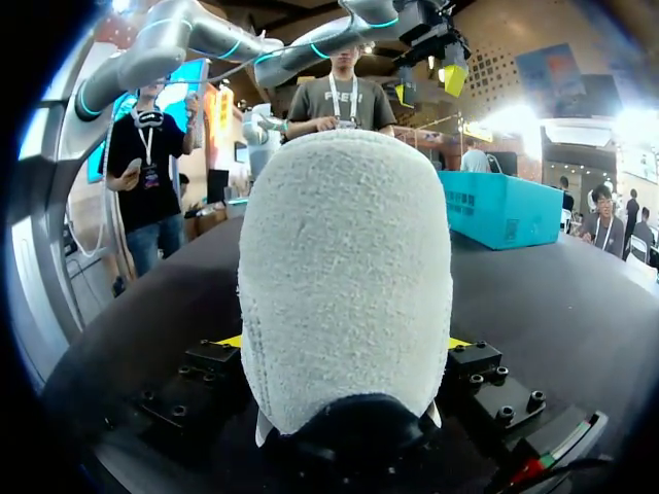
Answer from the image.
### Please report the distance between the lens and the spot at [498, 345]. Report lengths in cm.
About 13.2 cm

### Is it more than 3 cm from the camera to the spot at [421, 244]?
Yes

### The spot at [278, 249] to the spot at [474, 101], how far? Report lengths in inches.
About 263.7 in

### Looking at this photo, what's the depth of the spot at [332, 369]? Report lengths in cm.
About 4.5 cm

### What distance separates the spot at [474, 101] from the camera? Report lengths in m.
About 3.989 m

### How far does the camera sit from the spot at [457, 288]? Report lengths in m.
About 0.225 m

